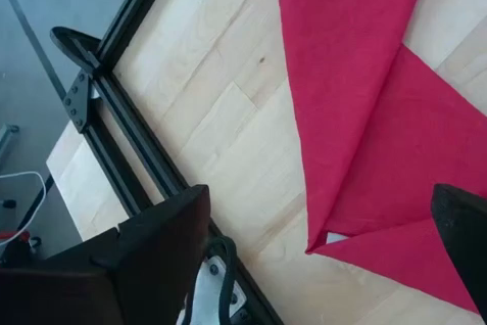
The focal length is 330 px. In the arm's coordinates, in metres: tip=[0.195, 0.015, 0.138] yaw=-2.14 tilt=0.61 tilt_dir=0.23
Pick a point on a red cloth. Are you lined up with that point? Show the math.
Red cloth: at (396, 136)
Going straight down, the gripper lands at: (399, 181)
Error right in the image ≈ -0.001 m
Error up in the image ≈ 0.034 m
Image right, in the arm's axes = (cos(yaw), sin(yaw)) = (cos(-2.14), sin(-2.14)) = (-0.539, -0.842)
Image up, in the arm's axes = (-sin(yaw), cos(yaw)) = (0.842, -0.539)
Move = error right * image right + error up * image up = -0.001 * (-0.539, -0.842) + 0.034 * (0.842, -0.539) = (0.029, -0.017) m
New position = tip + move = (0.195, 0.015) + (0.029, -0.017) = (0.224, -0.002) m
Distance to move = sqrt(0.029^2 + (-0.017)^2) = 0.034 m
Lined up (within 0.02 m)? 0.034 >= 0.02, so no
